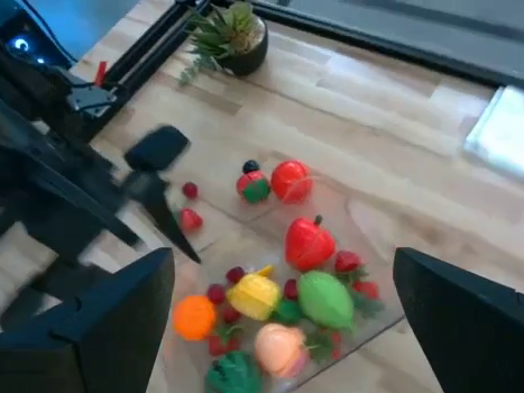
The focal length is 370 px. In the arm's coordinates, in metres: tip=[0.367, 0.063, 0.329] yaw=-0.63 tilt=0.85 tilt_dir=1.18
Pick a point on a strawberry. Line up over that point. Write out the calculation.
Strawberry: pixel (347, 263)
Going straight down, the gripper lands at: (348, 349)
Error right in the image ≈ 0.008 m
Error up in the image ≈ 0.089 m
Image right, in the arm's axes = (cos(yaw), sin(yaw)) = (cos(-0.63), sin(-0.63)) = (0.808, -0.589)
Image up, in the arm's axes = (-sin(yaw), cos(yaw)) = (0.589, 0.808)
Move = error right * image right + error up * image up = 0.008 * (0.808, -0.589) + 0.089 * (0.589, 0.808) = (0.059, 0.067) m
Goal = tip + move = (0.367, 0.063) + (0.059, 0.067) = (0.426, 0.130) m
Distance to move = sqrt(0.059^2 + 0.067^2) = 0.089 m
Lined up already (within 0.02 m)? 0.089 >= 0.02, so no
